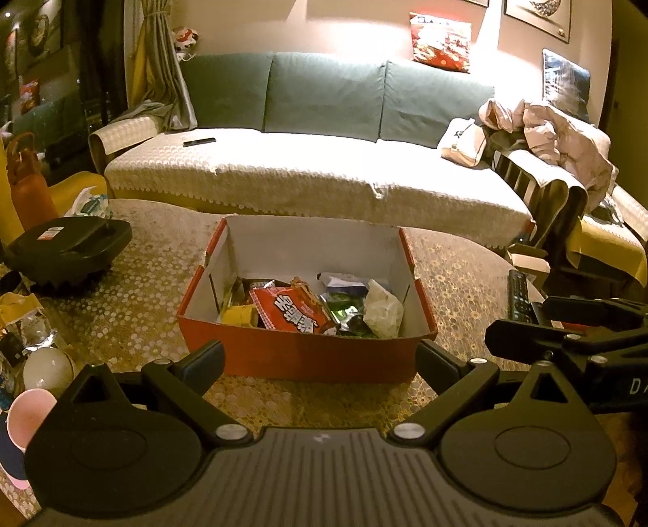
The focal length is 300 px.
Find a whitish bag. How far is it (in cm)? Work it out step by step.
Position in the image: (383, 308)
Edges: (363, 306), (403, 314)
Span in the image = sqrt((403 - 363)**2 + (314 - 306)**2) = 41 px
Actual span ~ 5.4 cm
Distance from the camera = focal length * actual span / span in the image = 300 * 5.4 / 41 = 39.5 cm
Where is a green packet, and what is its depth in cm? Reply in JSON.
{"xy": [344, 312], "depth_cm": 41.6}
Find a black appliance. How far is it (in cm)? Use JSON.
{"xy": [69, 247], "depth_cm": 35.5}
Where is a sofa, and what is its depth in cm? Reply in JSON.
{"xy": [324, 174], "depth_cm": 104.6}
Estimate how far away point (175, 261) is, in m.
0.515
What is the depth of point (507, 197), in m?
1.029
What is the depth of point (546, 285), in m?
1.063
